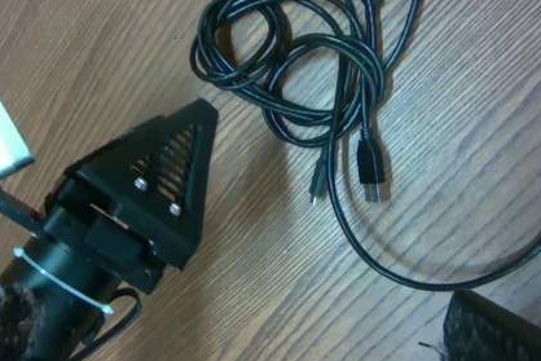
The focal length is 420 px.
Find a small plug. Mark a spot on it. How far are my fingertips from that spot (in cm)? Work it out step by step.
Where the fingertips would meet: at (242, 308), depth ≈ 9.5 cm
Small plug: at (369, 154), depth ≈ 28.1 cm
Ahead = object depth - fingertip depth = 28.1 - 9.5 = 18.6 cm
Right of the fingertips ≈ 8.4 cm
Down from the fingertips ≈ -3.4 cm
Straight-line distance = sqrt(ahead^2 + right^2 + down^2) = sqrt(18.6^2 + 8.4^2 + (-3.4)^2) = 20.7 cm
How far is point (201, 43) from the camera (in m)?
0.312
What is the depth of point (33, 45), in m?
0.427
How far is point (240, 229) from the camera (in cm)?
33.0
